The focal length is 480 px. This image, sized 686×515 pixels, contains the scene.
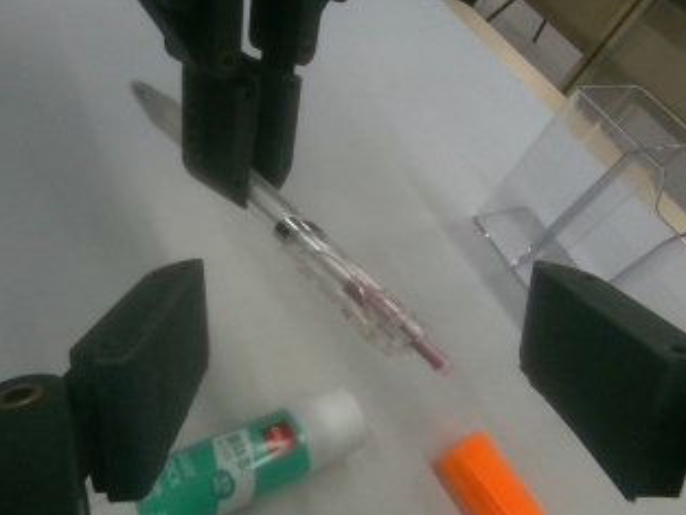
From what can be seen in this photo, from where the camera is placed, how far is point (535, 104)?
0.455 m

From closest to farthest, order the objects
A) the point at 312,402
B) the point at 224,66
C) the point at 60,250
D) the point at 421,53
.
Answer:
the point at 224,66, the point at 312,402, the point at 60,250, the point at 421,53

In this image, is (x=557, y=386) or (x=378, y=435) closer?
(x=557, y=386)

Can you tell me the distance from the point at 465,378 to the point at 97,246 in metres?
0.185

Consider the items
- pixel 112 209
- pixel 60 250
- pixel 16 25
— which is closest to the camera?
pixel 60 250

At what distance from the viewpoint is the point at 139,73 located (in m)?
0.288

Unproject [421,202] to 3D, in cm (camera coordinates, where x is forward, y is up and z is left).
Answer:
(30.9, 3.5, -5.0)

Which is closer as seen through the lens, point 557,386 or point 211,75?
point 557,386

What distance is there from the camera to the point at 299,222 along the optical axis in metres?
0.149

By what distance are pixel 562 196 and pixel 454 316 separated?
0.086 metres

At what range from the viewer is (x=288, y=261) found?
9.55 inches

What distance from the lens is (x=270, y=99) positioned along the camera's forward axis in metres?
0.146

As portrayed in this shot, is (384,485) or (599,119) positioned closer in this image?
(384,485)

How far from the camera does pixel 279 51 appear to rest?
143mm

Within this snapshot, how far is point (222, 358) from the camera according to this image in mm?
199

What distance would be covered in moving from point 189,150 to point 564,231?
0.204 metres

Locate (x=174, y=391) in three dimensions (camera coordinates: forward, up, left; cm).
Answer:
(7.6, -2.2, 2.8)

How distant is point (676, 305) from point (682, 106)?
1537mm

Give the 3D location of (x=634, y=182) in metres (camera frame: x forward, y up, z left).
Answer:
(0.226, 0.035, -0.135)

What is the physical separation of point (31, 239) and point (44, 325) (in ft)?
0.142

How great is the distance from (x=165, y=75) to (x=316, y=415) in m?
0.235

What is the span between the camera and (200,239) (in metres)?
0.231

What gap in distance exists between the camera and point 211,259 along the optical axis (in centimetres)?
22.7
